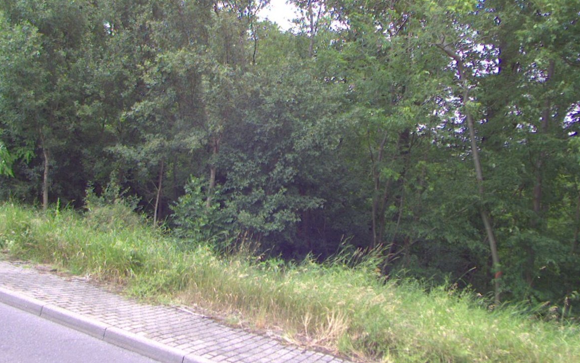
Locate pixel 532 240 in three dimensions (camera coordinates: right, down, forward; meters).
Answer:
(4.92, 1.17, 10.49)

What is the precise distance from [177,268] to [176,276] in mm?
212

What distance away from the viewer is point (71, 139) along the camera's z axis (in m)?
14.5

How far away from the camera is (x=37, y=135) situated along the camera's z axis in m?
15.0

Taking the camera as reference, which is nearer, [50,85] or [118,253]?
[118,253]

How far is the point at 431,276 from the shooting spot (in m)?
13.6

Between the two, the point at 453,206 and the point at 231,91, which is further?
the point at 453,206

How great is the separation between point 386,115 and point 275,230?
393 cm

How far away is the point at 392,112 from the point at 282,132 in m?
2.82

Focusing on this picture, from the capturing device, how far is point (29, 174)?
49.2 feet

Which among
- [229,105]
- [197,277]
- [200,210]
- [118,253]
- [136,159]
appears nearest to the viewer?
[197,277]

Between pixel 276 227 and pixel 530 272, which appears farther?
pixel 530 272

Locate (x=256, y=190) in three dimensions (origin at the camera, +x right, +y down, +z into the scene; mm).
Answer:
(-786, 198, 11307)

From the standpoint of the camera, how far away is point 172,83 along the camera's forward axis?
11.4 m

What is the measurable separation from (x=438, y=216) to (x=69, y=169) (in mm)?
11903

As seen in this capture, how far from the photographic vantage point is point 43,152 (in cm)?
1588

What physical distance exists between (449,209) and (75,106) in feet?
35.5

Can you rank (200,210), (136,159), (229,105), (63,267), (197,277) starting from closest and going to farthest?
(197,277)
(63,267)
(229,105)
(200,210)
(136,159)

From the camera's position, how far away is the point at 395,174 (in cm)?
1212

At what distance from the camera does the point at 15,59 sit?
12447 millimetres

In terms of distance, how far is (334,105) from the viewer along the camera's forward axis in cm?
1118

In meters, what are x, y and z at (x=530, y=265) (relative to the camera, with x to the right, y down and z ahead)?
(5.26, 1.78, 11.25)

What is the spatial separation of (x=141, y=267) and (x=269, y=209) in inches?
180
